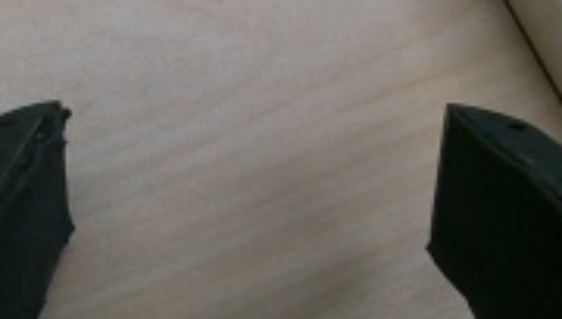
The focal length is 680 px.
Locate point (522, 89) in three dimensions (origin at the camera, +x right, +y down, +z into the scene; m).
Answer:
(0.049, -0.015, 0.146)

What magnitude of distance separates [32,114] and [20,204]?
0.02 meters

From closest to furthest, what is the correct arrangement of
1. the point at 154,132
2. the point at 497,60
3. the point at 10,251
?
the point at 10,251, the point at 154,132, the point at 497,60

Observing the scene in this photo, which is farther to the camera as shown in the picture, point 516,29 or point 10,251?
point 516,29

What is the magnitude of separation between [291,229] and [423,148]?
32 millimetres

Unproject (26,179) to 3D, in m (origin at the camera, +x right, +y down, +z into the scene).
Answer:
(-0.029, 0.002, 0.074)

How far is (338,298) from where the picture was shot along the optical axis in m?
0.12

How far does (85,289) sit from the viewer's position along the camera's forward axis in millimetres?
104

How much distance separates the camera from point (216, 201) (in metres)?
0.12

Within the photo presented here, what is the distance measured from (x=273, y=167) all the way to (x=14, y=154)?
55mm

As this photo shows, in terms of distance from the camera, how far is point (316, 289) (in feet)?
0.38

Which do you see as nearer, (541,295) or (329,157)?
(541,295)

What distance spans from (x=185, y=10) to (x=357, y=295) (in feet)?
0.20

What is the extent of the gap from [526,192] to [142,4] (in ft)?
0.25

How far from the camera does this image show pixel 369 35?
0.14 meters

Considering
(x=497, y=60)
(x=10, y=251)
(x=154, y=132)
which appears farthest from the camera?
(x=497, y=60)

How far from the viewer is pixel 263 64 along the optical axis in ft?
0.42

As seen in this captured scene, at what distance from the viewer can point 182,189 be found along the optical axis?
0.12 meters

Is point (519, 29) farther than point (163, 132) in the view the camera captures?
Yes

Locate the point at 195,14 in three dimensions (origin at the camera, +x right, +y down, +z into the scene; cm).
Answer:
(-1.7, -2.8, 12.7)

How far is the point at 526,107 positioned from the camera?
0.475 feet

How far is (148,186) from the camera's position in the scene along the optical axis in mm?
113

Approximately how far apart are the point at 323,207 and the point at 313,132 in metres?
0.01
